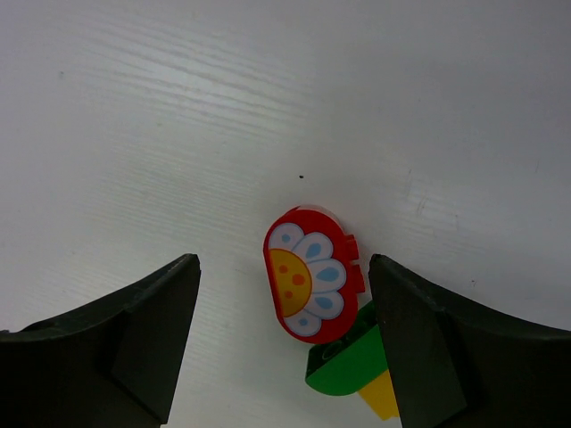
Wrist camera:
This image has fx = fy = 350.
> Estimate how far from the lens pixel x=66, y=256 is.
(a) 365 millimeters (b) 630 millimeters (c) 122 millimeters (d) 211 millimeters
d
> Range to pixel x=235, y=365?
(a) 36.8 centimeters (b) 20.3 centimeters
b
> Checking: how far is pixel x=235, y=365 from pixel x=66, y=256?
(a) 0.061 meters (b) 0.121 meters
b
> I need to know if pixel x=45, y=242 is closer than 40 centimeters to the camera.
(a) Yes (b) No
a
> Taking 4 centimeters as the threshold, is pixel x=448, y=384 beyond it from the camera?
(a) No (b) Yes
b
